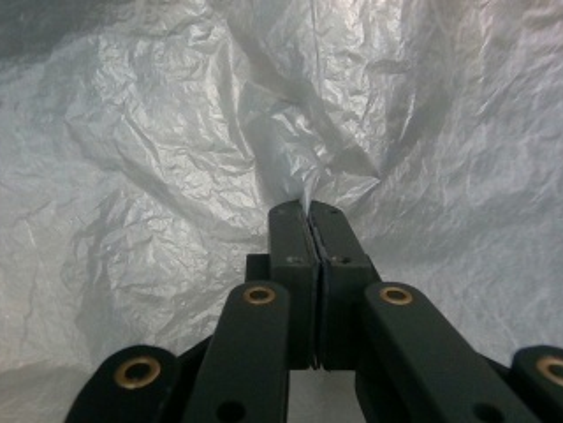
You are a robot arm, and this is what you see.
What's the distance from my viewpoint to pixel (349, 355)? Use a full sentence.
In camera coordinates, pixel (349, 355) has a depth of 83mm.
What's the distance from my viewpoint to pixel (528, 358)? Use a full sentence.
In camera coordinates, pixel (528, 358) has a depth of 61mm.
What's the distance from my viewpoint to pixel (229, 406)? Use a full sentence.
In camera coordinates, pixel (229, 406) has a depth of 50mm.
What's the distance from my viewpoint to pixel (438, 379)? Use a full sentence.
In camera coordinates, pixel (438, 379) has a depth of 54mm.
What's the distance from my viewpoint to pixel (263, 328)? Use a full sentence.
In camera coordinates, pixel (263, 328) has a depth of 64mm.
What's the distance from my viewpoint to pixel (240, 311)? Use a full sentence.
In camera coordinates, pixel (240, 311) has a depth of 69mm.
